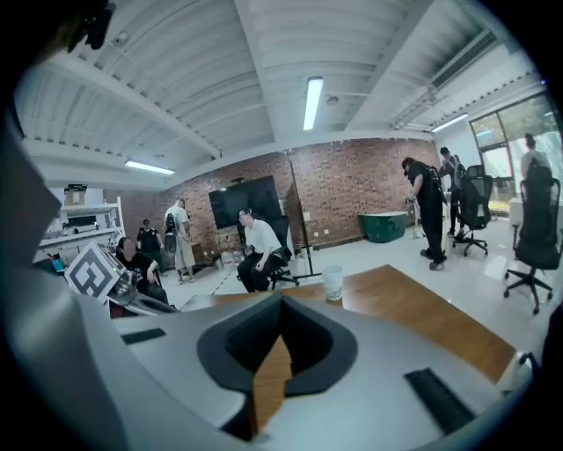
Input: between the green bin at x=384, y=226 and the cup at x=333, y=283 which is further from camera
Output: green bin
